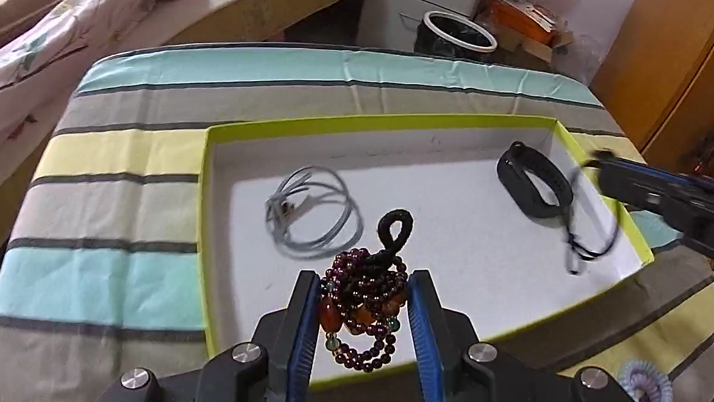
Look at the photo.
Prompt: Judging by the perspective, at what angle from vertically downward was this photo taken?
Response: 40 deg

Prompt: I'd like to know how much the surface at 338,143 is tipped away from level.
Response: 71 deg

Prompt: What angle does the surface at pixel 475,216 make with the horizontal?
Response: 1 deg

